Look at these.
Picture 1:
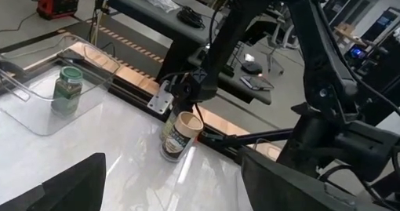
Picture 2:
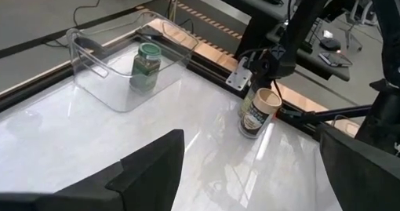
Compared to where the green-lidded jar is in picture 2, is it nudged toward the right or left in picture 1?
left

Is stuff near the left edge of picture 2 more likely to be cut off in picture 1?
yes

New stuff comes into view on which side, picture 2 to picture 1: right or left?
right

